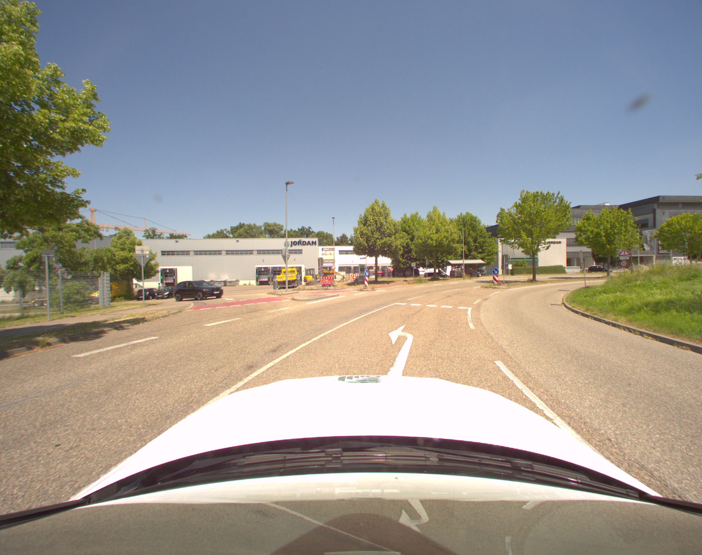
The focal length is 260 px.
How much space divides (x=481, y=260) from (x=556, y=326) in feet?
118

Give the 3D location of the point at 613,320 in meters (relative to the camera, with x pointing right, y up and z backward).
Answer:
(7.80, -1.32, -7.95)

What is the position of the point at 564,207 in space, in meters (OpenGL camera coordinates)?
(20.63, 6.70, -26.03)

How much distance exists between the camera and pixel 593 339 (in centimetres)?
622

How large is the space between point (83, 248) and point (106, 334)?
843 inches

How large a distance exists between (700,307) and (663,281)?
21.8 feet

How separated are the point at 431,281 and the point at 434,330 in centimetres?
2626

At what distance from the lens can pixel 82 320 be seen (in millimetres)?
9692

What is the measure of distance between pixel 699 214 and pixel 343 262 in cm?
6433

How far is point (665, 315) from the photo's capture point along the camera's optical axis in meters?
7.12

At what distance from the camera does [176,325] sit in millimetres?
8128

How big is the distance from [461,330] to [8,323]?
15934 mm

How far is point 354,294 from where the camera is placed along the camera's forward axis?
1836cm

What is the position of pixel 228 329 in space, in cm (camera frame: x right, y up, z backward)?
(-359, -150, -743)

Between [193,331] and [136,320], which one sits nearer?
[193,331]

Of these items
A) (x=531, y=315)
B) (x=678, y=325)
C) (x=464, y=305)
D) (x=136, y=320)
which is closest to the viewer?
(x=678, y=325)

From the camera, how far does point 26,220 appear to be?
5.89 metres

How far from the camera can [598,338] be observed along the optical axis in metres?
6.29

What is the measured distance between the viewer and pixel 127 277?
3349 cm

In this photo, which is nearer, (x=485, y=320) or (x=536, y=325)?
(x=536, y=325)

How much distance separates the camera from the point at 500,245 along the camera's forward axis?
49.9 meters

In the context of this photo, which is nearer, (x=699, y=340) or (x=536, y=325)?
(x=699, y=340)

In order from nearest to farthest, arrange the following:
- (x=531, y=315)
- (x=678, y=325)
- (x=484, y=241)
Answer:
(x=678, y=325), (x=531, y=315), (x=484, y=241)
